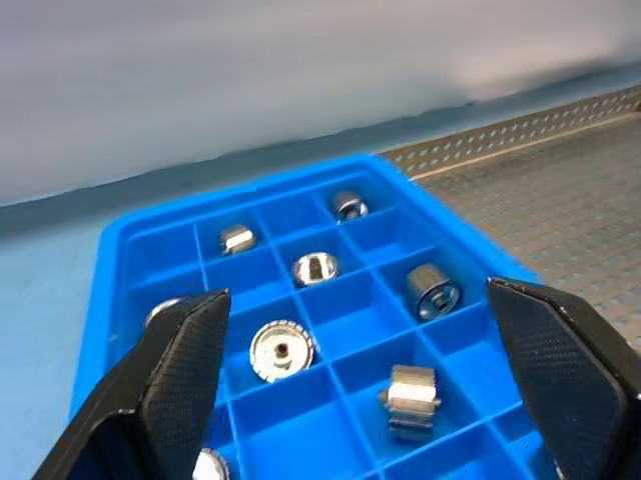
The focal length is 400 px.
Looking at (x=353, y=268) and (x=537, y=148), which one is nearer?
(x=353, y=268)

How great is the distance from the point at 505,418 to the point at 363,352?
0.239 feet

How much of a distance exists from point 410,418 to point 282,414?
2.64 inches

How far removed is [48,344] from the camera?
31.4cm

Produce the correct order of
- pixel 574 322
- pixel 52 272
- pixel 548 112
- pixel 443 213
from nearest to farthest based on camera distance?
pixel 574 322
pixel 443 213
pixel 52 272
pixel 548 112

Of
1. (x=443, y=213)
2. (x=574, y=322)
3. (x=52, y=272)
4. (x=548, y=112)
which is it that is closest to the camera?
(x=574, y=322)

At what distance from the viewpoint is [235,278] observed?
27.9 centimetres

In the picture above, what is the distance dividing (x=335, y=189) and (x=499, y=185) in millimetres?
205

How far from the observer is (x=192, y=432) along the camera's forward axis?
0.075 metres

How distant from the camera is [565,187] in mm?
414

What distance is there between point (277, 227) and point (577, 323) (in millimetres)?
271

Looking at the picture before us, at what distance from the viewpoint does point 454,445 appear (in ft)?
0.564

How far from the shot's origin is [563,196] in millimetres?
400

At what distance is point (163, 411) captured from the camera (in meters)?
0.065

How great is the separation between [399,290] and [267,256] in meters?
0.094

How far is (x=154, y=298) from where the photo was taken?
26.4cm

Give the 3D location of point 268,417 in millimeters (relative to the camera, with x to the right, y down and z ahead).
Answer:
(-28, 94, 208)

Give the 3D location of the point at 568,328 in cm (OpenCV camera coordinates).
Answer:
(4.5, 1.6, 7.2)

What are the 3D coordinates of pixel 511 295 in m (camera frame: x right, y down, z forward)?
(0.044, 0.013, 0.090)

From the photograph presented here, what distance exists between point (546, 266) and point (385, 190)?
0.142 metres

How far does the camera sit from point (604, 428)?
2.46 inches

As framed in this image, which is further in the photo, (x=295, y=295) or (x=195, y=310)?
(x=295, y=295)
